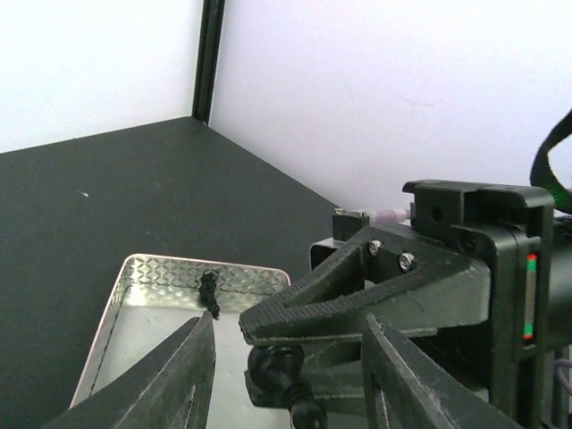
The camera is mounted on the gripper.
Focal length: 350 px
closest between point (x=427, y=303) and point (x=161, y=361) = point (x=161, y=361)
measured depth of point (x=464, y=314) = 10.7 cm
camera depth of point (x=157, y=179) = 54.6 cm
